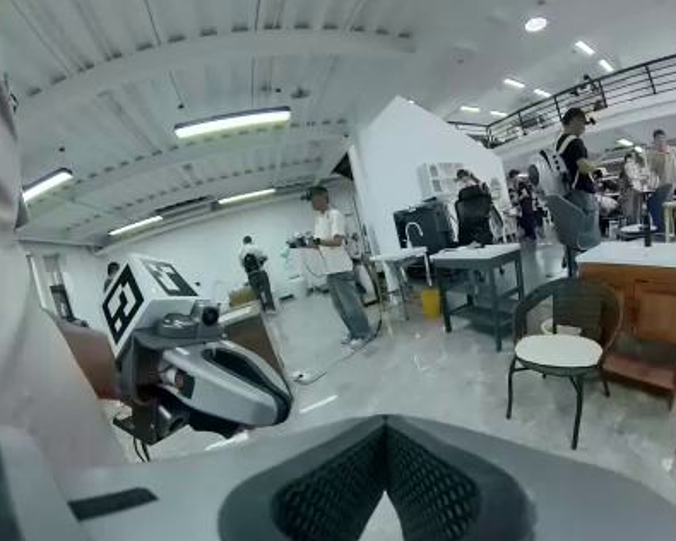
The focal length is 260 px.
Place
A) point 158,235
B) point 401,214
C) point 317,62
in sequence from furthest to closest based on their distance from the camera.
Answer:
point 158,235 > point 401,214 > point 317,62

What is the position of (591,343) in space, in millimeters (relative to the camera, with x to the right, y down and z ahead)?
(1166, 327, 819)

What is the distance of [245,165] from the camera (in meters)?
4.73

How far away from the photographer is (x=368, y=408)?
5.286 feet

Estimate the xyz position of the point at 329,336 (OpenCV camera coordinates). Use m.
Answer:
(-0.122, 0.829, 3.238)

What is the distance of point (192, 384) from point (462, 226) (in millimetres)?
3480

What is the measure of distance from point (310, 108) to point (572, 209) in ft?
10.69

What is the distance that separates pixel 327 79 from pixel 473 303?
290.7cm

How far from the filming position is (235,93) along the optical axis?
2494 mm

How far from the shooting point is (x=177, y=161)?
11.302 ft

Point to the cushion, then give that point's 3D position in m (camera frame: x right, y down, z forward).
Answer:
(555, 353), at (0.972, 0.370, 0.874)

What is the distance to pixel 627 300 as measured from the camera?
29.41 inches

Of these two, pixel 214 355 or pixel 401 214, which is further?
pixel 401 214

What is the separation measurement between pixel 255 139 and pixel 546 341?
13.767 ft

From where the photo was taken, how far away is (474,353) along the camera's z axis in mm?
1808

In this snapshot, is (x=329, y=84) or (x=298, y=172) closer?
(x=329, y=84)

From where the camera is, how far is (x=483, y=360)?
66.03 inches

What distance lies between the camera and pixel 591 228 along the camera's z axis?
1.27 m
